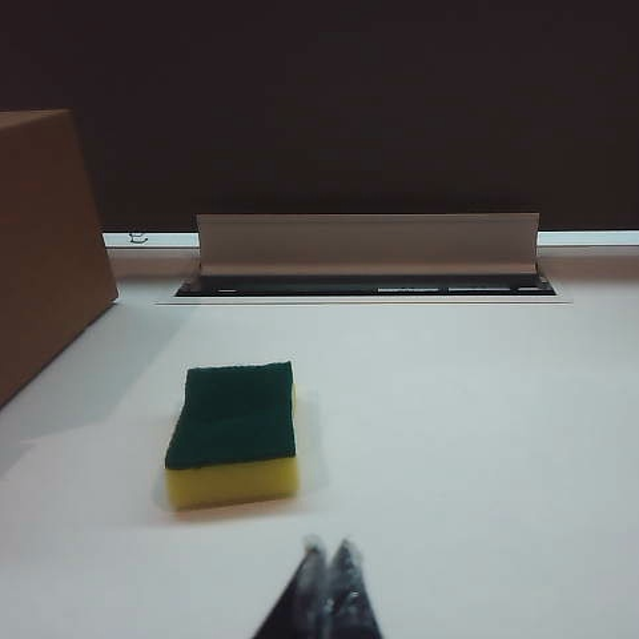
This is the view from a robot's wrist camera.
**Forward distance along the gripper's axis, fingertips to the yellow sponge? Report lengths in inches.**
7.8 in

**how far away is the upright brown cardboard box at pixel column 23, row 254 from the camera in this shot
Report lengths in inches.**
17.3 in

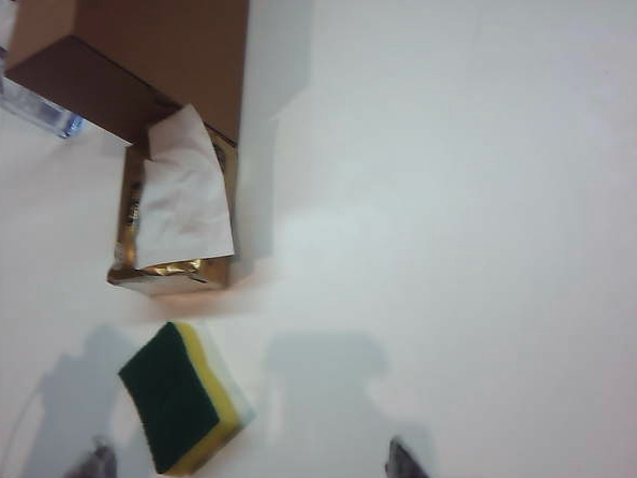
**Forward distance along the gripper's axis, fingertips to the sponge at pixel column 180, row 399? Report lengths in inches.**
8.2 in

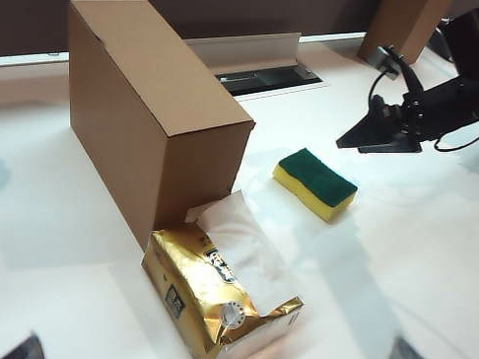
**Forward distance along the gripper's axis, fingertips to the tissue pack at pixel column 219, row 296? Report lengths in inches.**
9.1 in

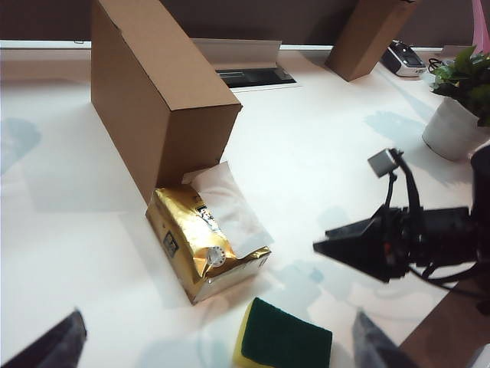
**Forward distance along the gripper's axis, fingertips to the box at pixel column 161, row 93? Report lengths in inches.**
11.7 in

